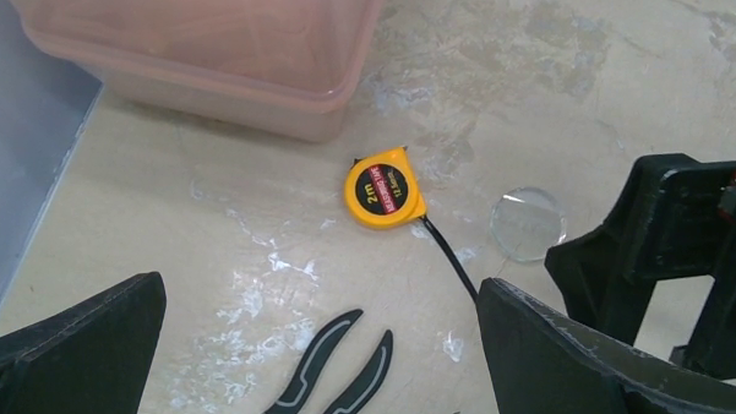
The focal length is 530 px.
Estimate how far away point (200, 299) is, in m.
0.406
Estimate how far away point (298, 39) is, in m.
0.271
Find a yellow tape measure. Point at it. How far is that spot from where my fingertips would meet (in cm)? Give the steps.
Where the fingertips would meet: pixel (319, 286), depth ≈ 14.8 cm
Yellow tape measure: pixel (383, 199), depth ≈ 40.2 cm
Ahead = object depth - fingertip depth = 40.2 - 14.8 = 25.4 cm
Right of the fingertips ≈ 3.6 cm
Down from the fingertips ≈ -2.4 cm
Total distance = √(ahead² + right² + down²) = √(25.4² + 3.6² + (-2.4)²) = 25.8 cm
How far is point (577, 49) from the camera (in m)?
0.451
